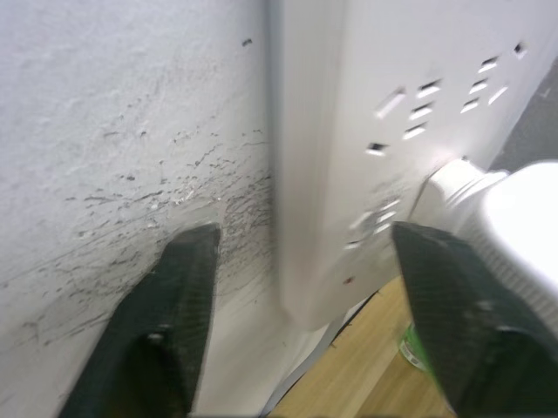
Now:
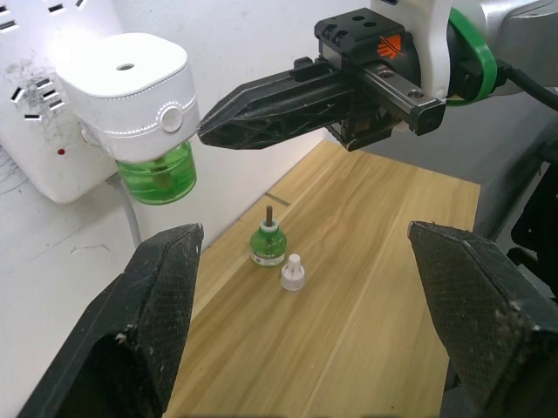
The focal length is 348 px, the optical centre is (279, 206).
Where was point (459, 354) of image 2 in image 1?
on the gripper
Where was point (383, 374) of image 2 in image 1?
out of view
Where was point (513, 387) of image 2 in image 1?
on the gripper
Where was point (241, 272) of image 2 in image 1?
[391, 368]
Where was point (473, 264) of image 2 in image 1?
on the gripper
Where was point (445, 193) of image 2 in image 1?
out of view
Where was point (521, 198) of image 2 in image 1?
out of view
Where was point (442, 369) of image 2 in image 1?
out of view
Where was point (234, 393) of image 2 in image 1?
out of view
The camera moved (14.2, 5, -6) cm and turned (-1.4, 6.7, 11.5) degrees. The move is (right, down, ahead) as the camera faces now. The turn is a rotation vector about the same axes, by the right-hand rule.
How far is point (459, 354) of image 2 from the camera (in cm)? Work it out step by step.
Match in image 1: it moves with the camera, so can't triangulate
Depth by eye ≈ 7.5 cm
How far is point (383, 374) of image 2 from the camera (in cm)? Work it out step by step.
Match in image 1: out of view, so can't triangulate
Depth by eye ≈ 31.1 cm
